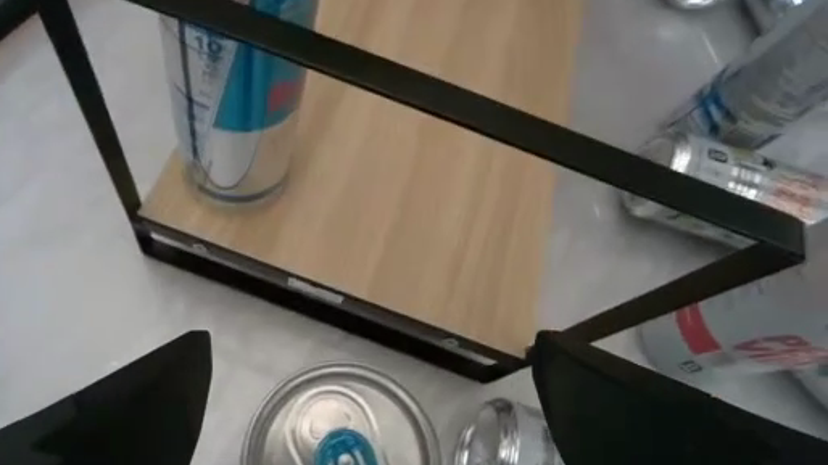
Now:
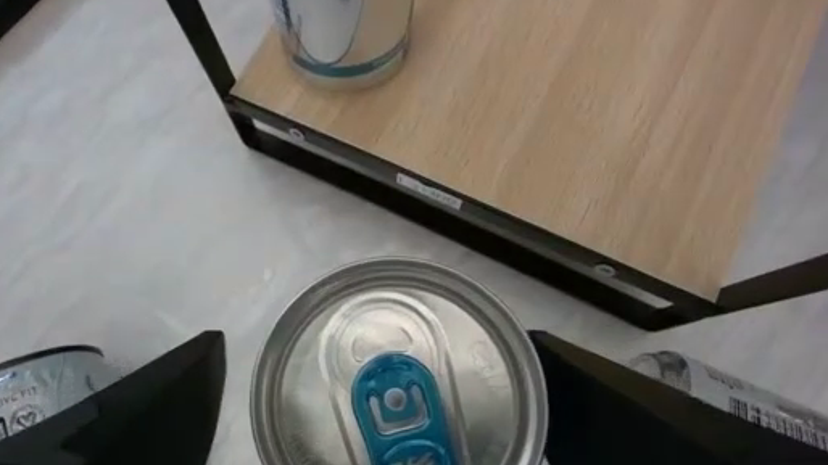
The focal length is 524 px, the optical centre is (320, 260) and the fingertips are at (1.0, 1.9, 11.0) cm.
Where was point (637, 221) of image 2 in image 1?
[467, 307]
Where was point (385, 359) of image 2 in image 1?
[336, 433]
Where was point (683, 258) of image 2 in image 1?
[501, 330]
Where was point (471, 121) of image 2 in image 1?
[342, 235]
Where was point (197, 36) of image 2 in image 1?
[112, 160]
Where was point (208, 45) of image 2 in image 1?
[121, 170]
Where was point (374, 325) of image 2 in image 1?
[327, 410]
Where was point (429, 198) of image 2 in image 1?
[314, 295]
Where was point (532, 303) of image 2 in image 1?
[405, 372]
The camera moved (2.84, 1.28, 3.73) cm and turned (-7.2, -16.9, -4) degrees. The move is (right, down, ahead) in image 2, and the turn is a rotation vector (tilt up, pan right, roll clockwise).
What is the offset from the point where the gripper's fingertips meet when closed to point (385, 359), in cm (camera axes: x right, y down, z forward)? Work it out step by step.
Match in image 1: (336, 433)
Lens distortion: small
Corrected for the turn = (336, 433) rotated by (7.2, 16.9, 4) degrees = (483, 375)
Shift in x = 483 - 385 = 98 px
Pixels from centre = 483 - 320 = 163 px
Depth = (focal length · move right - pixels from centre · move ahead) / shift = (524 · 2.84 - 163 · 3.73) / 98 = (1488.16 - 607.99) / 98 = 880.17 / 98 = 9.0 cm
Right of the camera = (x - centre x) · depth / focal length = (385 - 320) · 9.0 / 524 = 1.1 cm
Down from the camera = (y - centre y) · depth / focal length = (359 - 260) · 9.0 / 524 = 1.7 cm
Offset = (right, down, depth) - fingertips = (1.1, 1.7, 9.0) - (1.0, 1.9, 11.0) = (0.1, -0.2, -2.0) cm
If I closed now, would that point be between the fingertips? yes
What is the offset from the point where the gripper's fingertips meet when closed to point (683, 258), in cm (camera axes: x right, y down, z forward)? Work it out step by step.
Match in image 1: (501, 330)
Lens distortion: small
Corrected for the turn = (501, 330) rotated by (7.2, 16.9, 4) degrees = (692, 290)
Shift in y = 290 - 258 = 32 px
Pixels from centre = 290 - 260 = 30 px
Depth = (focal length · move down - pixels from centre · move ahead) / shift = (524 · 1.28 - 30 · 3.73) / 32 = (670.72 - 111.9) / 32 = 558.82 / 32 = 17.5 cm
Right of the camera ≈ 12.3 cm
Down from the camera ≈ -0.1 cm
Offset = (right, down, depth) - fingertips = (12.3, -0.1, 17.5) - (1.0, 1.9, 11.0) = (11.3, -2.0, 6.5) cm
If I closed now, would that point be between the fingertips? no
